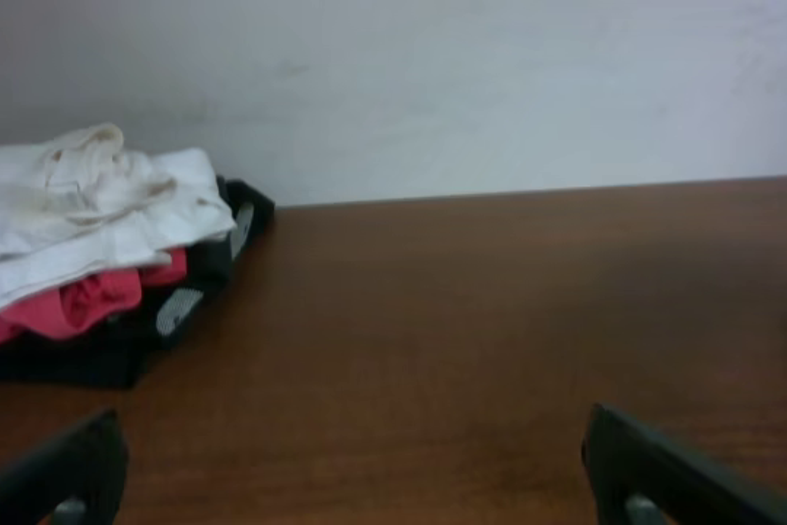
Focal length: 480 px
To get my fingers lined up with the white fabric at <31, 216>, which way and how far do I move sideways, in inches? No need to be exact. 9 in to the left
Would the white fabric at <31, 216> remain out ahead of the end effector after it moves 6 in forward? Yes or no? yes
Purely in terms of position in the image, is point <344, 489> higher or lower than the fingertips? lower
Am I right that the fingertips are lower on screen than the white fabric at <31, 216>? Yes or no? yes
